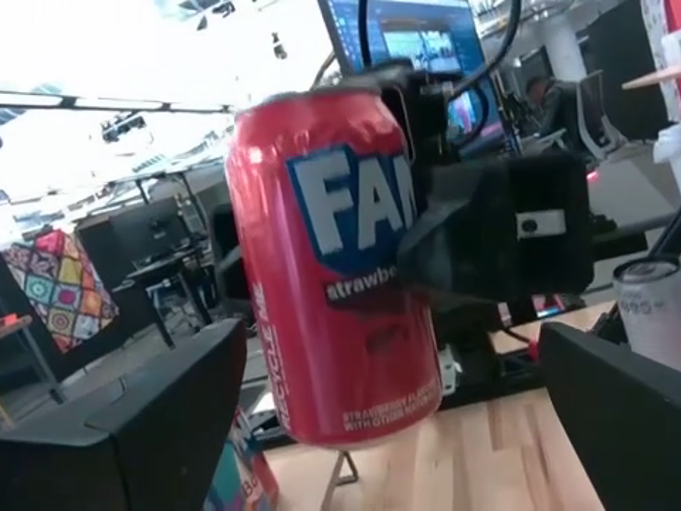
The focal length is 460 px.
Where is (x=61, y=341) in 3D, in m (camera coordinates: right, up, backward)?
(-3.039, -0.935, -5.034)

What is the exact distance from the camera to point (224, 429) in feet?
0.307

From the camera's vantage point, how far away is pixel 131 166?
5.117m

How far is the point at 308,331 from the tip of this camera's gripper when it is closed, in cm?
4.5

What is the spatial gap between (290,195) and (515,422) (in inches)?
18.63

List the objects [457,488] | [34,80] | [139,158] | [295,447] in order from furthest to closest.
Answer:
[139,158]
[34,80]
[295,447]
[457,488]

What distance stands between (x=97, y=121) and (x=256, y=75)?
1816 millimetres

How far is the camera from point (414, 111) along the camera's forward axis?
8.85 inches

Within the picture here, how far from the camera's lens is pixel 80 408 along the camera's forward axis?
0.065 m

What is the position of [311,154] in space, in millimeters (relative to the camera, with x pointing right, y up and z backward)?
(-9, 31, -140)

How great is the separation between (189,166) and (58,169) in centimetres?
132.1

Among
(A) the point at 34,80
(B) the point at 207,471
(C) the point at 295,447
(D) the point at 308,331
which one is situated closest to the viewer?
(B) the point at 207,471

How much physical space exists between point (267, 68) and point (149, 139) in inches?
61.50

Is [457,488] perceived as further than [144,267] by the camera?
No

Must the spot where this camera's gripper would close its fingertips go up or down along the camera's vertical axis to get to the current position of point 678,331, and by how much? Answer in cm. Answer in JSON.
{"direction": "down", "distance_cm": 4.4}

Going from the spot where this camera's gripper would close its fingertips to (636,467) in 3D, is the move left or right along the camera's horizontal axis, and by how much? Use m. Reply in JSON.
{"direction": "right", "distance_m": 0.036}

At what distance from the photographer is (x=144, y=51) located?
4.001 metres

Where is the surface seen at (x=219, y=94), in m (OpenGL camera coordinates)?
(-1.278, 1.699, -4.875)

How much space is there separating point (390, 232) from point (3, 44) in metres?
4.279

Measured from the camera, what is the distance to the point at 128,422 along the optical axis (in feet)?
0.202

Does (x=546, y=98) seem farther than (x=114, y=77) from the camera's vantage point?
No

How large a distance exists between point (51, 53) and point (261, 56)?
185.0 centimetres

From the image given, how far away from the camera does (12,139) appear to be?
4.646m

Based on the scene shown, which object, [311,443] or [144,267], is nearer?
[311,443]

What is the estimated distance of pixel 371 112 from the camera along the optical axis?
0.148m

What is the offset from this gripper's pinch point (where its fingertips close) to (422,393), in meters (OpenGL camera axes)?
(0.015, -0.027, -0.047)

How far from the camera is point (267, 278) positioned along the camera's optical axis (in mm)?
152
